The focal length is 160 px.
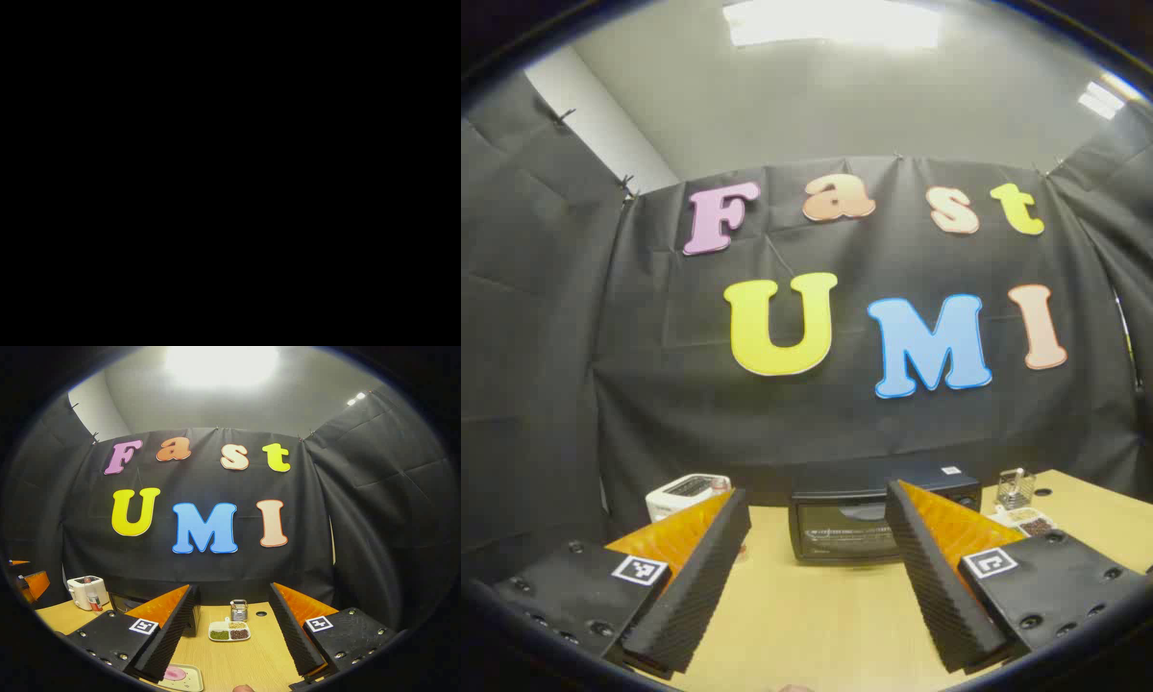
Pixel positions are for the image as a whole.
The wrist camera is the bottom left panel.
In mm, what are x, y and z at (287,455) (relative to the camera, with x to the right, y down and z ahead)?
(373, -475, 877)

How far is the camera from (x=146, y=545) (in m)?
0.678

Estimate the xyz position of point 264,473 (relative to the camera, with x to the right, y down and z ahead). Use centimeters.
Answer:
(19.5, -28.9, 82.1)

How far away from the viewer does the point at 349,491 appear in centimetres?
64.1

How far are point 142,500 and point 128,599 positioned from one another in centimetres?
55.3

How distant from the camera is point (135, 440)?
775 mm

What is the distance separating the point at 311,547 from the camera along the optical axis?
75.0cm

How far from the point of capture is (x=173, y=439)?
79.9 cm

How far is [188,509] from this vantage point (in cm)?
73.1

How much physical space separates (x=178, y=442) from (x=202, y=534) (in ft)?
2.132

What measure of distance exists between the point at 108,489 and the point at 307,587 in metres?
1.351

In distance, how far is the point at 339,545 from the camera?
0.690 meters

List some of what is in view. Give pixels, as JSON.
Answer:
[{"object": "oven", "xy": [124, 601]}, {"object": "small bottle", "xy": [90, 598]}, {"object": "small wire holder", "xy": [239, 609]}, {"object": "pale tray", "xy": [186, 678]}]

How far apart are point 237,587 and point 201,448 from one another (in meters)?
0.890

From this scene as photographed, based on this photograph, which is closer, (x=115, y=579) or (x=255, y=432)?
(x=115, y=579)

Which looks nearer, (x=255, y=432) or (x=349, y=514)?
(x=349, y=514)

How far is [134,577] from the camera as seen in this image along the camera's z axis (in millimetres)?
639

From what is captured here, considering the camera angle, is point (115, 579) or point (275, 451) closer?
point (115, 579)
